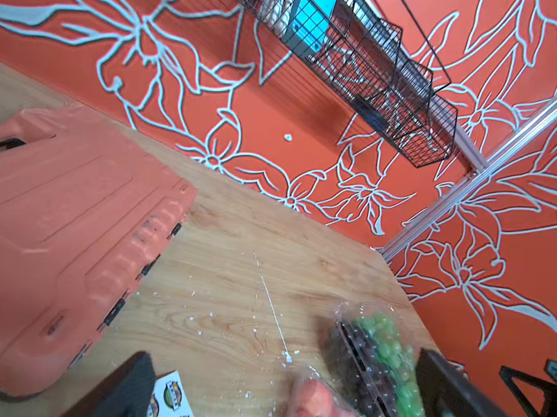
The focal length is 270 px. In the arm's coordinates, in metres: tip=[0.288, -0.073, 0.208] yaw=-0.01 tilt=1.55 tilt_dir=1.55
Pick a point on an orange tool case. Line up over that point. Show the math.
Orange tool case: at (15, 235)
Where the gripper would land: below the image
Gap right in the image ≈ -0.144 m
Gap up in the image ≈ 0.106 m
Image right, in the arm's axes = (cos(yaw), sin(yaw)) = (cos(-0.01), sin(-0.01)) = (1.000, -0.010)
Image up, in the arm's axes = (-sin(yaw), cos(yaw)) = (0.010, 1.000)
Move = gap right · image right + gap up · image up = -0.144 · (1.000, -0.010) + 0.106 · (0.010, 1.000) = (-0.143, 0.107) m
New position = tip + move = (0.288, -0.073) + (-0.143, 0.107) = (0.145, 0.034) m
Distance to move = √((-0.143)² + 0.107²) = 0.179 m
Already lined up (within 0.02 m)? 0.179 ≥ 0.02, so no
